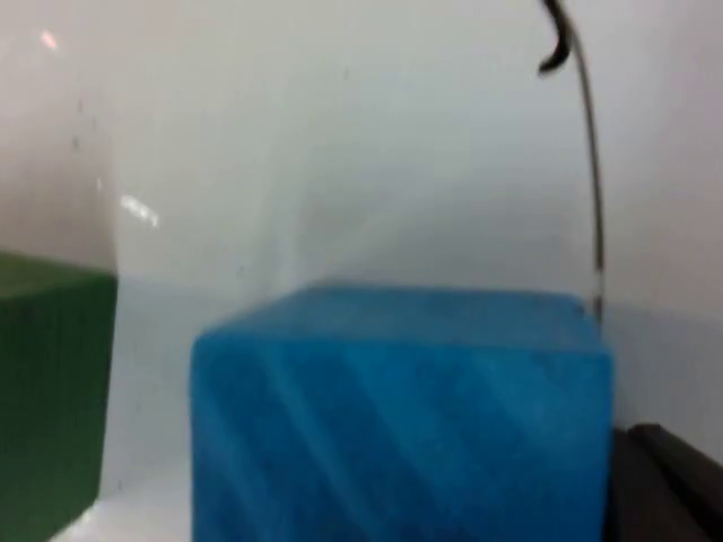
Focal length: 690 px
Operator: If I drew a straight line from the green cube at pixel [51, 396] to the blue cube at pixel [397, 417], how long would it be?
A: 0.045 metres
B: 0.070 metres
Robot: B: 0.070 metres
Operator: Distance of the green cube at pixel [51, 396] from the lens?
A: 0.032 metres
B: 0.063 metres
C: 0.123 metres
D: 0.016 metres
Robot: C: 0.123 metres
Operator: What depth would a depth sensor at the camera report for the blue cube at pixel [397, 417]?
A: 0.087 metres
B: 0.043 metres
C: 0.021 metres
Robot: A: 0.087 metres
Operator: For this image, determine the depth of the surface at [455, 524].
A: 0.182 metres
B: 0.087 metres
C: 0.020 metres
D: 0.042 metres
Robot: B: 0.087 metres
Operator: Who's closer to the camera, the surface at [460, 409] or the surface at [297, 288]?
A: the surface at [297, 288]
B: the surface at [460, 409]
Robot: B: the surface at [460, 409]
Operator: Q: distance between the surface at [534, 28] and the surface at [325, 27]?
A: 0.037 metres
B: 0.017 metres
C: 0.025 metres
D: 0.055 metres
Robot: A: 0.037 metres
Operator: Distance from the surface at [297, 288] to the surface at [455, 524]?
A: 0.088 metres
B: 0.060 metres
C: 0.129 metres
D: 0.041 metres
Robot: B: 0.060 metres
